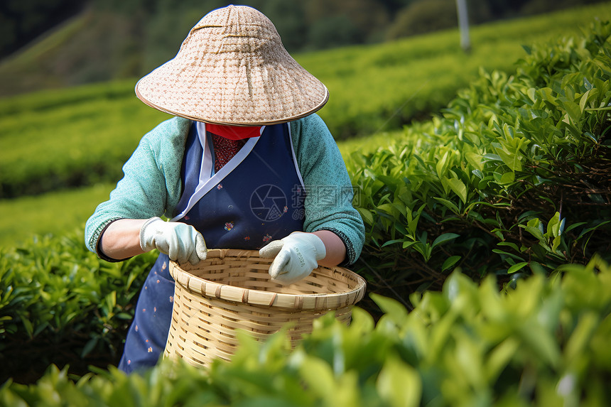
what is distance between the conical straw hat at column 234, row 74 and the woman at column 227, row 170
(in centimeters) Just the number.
22
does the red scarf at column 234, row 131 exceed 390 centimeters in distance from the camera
no
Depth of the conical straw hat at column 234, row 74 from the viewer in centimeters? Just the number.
172
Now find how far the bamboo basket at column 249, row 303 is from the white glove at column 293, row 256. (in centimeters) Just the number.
18
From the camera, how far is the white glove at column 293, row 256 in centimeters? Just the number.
165
